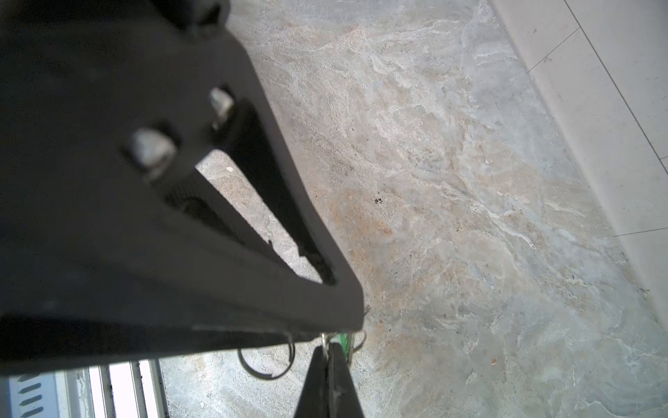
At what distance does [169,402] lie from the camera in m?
0.263

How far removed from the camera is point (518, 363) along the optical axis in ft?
1.083

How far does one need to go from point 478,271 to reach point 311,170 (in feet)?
0.943

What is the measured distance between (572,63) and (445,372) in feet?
1.775

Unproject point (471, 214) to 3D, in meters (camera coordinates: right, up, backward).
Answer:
(0.235, 0.016, -0.369)

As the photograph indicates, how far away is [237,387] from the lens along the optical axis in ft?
0.905

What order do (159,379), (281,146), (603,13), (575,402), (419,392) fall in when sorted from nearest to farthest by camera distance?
(281,146), (159,379), (419,392), (575,402), (603,13)

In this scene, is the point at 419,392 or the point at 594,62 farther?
the point at 594,62

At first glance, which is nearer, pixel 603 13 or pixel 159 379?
pixel 159 379

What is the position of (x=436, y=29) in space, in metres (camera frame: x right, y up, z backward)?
(0.216, 0.346, -0.442)

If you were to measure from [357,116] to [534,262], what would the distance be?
0.351 m

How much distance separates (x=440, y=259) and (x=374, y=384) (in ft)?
0.604

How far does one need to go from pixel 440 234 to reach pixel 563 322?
8.76 inches

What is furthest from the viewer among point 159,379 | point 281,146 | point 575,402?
point 575,402

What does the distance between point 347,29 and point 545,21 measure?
0.371 metres

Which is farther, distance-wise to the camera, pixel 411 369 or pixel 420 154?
pixel 420 154

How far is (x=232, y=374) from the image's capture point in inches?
10.94

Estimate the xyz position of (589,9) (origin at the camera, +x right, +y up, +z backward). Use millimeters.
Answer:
(435, 329, -385)

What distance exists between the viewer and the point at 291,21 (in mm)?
398

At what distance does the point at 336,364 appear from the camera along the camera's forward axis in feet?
0.251

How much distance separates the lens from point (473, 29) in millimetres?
456

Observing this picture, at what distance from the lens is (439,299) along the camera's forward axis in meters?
0.333

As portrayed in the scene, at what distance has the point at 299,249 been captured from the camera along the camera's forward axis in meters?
0.071
